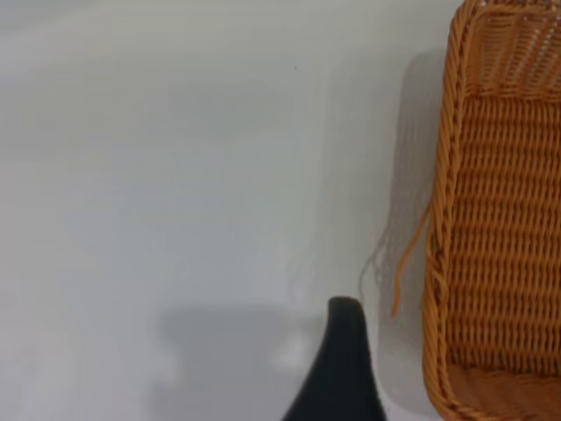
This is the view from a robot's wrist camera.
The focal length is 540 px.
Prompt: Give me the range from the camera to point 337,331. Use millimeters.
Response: It's roughly 109 millimeters from the lens.

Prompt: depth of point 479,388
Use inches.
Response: Somewhere near 14.6 inches.

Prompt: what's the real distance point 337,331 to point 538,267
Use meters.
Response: About 0.371 meters.

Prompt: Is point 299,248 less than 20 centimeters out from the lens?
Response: nope

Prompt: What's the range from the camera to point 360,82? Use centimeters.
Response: It's 48.0 centimeters away.

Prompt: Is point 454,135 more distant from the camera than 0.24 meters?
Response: yep

